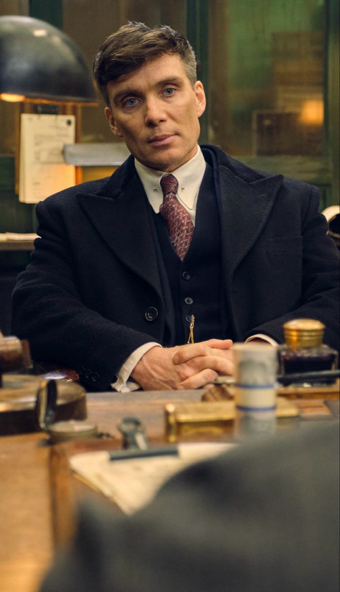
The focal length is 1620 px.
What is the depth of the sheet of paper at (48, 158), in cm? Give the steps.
Endpoints: (35, 114), (35, 204)
True size: about 24.3 cm
Apparent size = 204 - 114 = 90 px
Depth = focal length * true size / apparent size = 1620 * 24.3 / 90 = 437.4 cm
